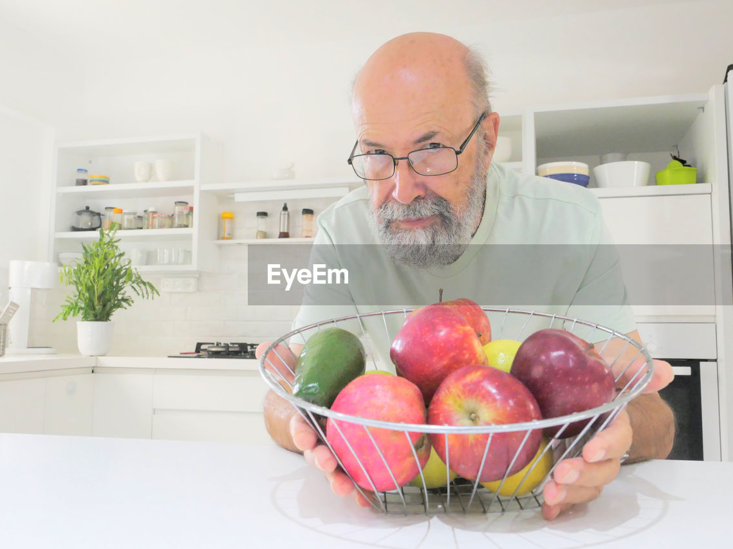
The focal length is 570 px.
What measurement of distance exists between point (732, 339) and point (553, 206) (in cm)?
155

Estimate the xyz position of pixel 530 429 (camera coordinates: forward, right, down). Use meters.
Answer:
(0.38, 0.11, 0.10)

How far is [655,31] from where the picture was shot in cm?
296

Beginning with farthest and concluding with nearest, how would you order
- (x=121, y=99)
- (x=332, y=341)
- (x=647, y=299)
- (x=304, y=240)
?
1. (x=121, y=99)
2. (x=304, y=240)
3. (x=647, y=299)
4. (x=332, y=341)

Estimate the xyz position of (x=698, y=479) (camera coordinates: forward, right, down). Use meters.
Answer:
(0.59, 0.34, 0.21)

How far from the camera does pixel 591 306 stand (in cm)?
116

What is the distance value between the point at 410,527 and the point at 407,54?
3.00ft

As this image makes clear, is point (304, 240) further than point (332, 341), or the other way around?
point (304, 240)

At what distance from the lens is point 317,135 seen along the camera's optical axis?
3385 mm

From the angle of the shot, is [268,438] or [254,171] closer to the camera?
[268,438]

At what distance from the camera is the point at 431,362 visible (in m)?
0.50

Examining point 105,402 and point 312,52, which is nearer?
point 105,402

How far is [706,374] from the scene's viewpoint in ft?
7.59

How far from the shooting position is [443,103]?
111 centimetres

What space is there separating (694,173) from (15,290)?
330cm

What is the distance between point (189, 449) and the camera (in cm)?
72

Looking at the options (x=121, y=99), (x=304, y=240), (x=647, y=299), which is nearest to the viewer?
(x=647, y=299)

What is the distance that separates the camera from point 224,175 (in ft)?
11.4

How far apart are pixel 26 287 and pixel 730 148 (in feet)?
11.1

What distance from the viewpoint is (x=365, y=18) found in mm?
3164

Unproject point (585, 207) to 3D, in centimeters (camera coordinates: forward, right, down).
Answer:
(125, 48, -15)

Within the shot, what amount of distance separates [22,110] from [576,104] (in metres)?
3.03

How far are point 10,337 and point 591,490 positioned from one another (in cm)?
319
